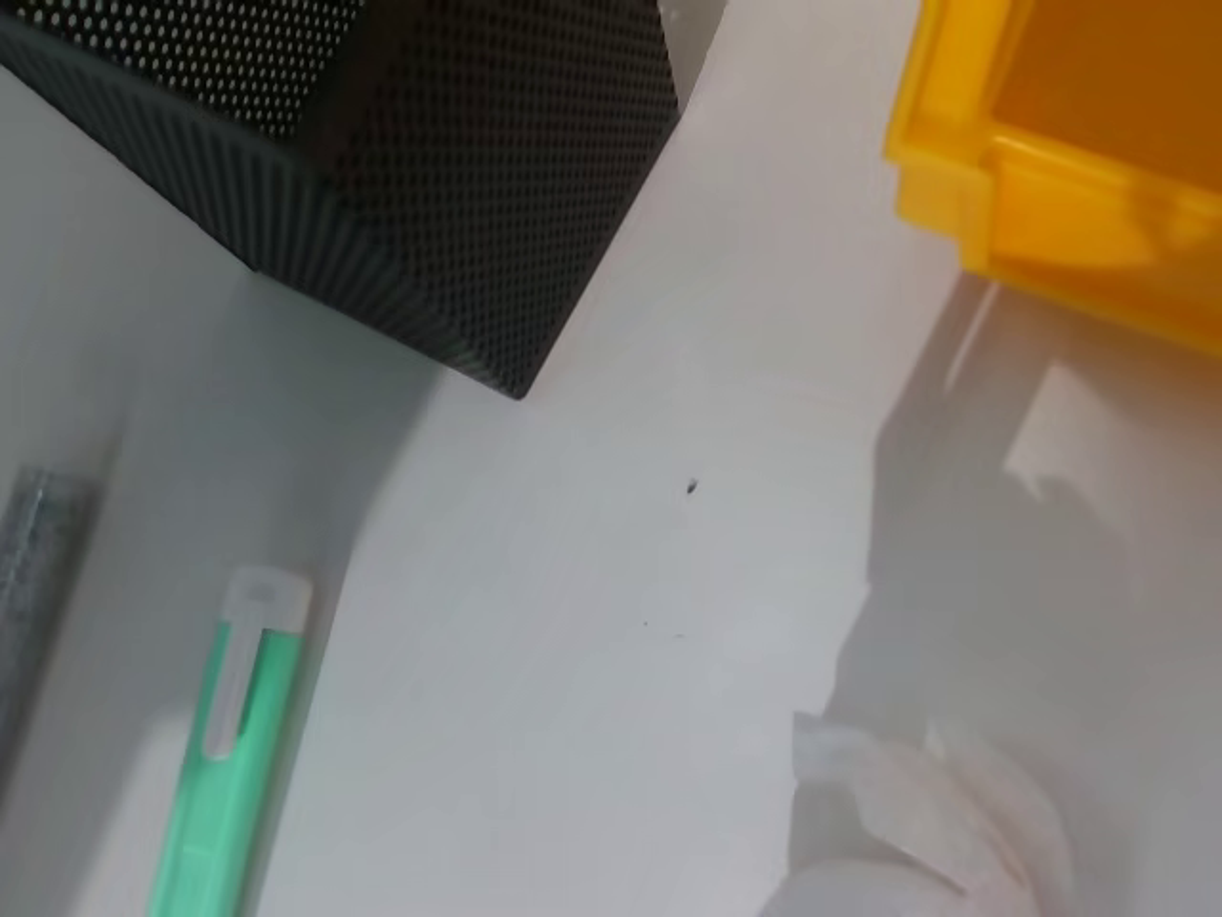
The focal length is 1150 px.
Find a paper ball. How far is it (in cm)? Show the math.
Location: (936, 841)
Edges: (793, 815), (1058, 815)
Size in the image = 1058 - 793 = 265 px
Physical size ≈ 4.5 cm
Distance from the camera = focal length · physical size / size in the image = 1150 · 4.5 / 265 = 19.5 cm
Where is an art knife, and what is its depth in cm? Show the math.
Location: (220, 765)
Edges: (189, 737), (275, 758)
Size in the image = √((275 - 189)² + (758 - 737)²) = 89 px
Physical size ≈ 1.6 cm
Distance from the camera = focal length · physical size / size in the image = 1150 · 1.6 / 89 = 20.7 cm
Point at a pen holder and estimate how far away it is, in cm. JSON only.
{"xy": [440, 153], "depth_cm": 16.2}
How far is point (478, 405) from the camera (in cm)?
23.8
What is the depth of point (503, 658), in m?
0.224
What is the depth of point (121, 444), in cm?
24.7
